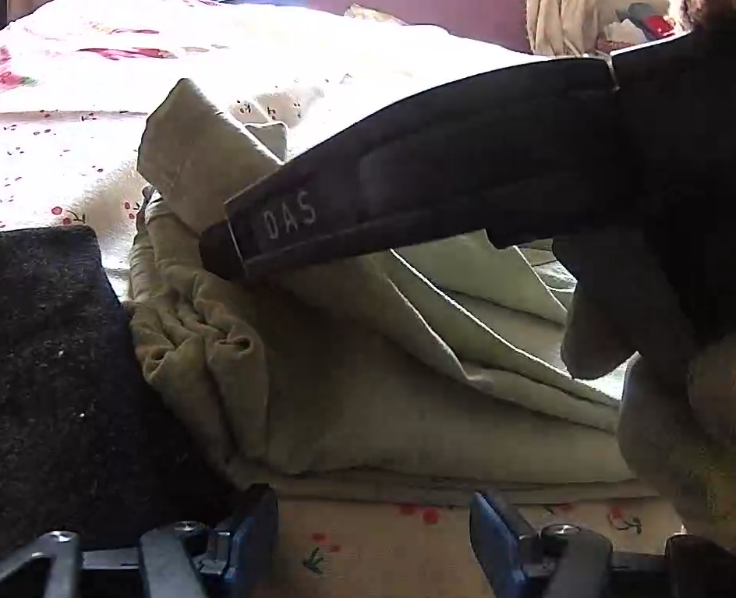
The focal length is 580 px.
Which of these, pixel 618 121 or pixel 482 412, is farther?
pixel 482 412

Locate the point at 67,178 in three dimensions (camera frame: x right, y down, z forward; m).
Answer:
(-0.152, -0.065, 0.265)

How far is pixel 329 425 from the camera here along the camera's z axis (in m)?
0.162

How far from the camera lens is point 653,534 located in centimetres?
17.7

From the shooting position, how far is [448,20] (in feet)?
6.373

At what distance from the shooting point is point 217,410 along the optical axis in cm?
15.0

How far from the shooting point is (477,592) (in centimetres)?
14.7

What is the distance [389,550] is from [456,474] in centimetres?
3.3

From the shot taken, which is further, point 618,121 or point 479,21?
point 479,21

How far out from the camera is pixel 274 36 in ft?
2.612

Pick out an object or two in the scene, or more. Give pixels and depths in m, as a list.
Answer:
- green pants (369, 383): 0.167 m
- cherry-print bedspread (369, 571): 0.149 m

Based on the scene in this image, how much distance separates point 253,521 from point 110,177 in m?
0.225

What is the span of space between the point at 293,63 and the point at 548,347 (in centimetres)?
50.1

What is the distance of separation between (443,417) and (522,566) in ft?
0.266

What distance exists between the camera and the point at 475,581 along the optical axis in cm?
15.0

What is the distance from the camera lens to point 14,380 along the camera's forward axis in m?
0.129

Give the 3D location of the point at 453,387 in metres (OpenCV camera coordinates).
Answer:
(0.027, 0.027, 0.178)

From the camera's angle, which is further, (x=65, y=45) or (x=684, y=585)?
(x=65, y=45)
